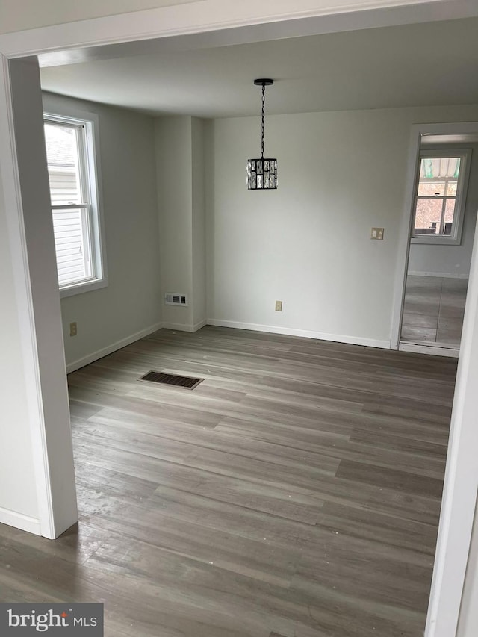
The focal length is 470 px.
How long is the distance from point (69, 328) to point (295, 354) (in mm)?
2136

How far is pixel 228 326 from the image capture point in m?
5.62

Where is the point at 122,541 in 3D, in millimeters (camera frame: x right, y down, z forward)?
(-543, 1040, 2219)

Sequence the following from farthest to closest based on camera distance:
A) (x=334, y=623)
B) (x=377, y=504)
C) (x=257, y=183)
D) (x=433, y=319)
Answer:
(x=433, y=319), (x=257, y=183), (x=377, y=504), (x=334, y=623)

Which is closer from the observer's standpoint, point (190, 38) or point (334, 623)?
point (190, 38)

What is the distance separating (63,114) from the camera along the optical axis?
3830 millimetres

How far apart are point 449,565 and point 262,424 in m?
1.91

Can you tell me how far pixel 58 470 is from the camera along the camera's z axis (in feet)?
7.14

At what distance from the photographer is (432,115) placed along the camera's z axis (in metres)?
4.29

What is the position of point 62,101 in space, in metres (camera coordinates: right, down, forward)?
(-1.42, -1.74, 3.82)

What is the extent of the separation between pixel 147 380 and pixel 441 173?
722 cm

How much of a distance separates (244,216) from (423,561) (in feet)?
12.8

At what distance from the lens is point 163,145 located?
5059 mm

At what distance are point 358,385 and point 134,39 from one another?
3.15 meters

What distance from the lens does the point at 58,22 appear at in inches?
64.4

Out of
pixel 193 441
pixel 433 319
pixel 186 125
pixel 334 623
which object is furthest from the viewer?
pixel 433 319

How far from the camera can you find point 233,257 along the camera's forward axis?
17.7 feet

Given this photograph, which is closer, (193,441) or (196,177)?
(193,441)

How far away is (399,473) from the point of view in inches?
109

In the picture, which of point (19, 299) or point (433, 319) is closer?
point (19, 299)

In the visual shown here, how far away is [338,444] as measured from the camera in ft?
10.1

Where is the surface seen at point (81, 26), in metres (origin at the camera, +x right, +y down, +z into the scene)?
(-0.53, -0.98, 1.60)

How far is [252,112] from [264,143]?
39 cm
